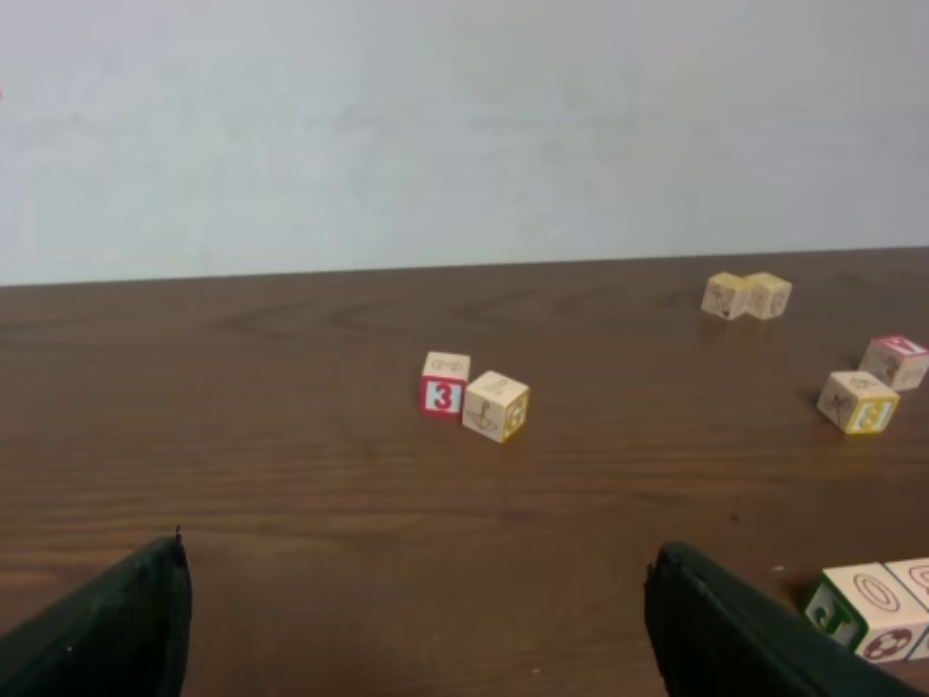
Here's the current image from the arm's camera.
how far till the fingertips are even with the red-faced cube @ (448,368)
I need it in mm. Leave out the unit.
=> 292
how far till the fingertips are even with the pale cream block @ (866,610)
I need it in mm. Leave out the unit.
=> 115
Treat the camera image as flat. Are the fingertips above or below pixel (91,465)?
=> below
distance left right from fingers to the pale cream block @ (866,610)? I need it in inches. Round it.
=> 7 right
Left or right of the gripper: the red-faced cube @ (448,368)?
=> right
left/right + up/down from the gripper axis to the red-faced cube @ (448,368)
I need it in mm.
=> 17 right; 120 down
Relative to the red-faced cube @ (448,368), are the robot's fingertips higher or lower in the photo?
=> lower
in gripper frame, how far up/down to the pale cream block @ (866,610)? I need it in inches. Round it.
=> 5 down
